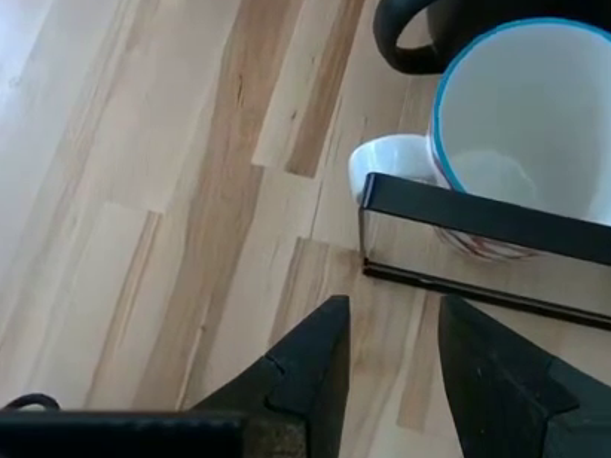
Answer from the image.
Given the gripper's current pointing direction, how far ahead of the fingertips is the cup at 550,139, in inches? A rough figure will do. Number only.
5
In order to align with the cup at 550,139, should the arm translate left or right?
right
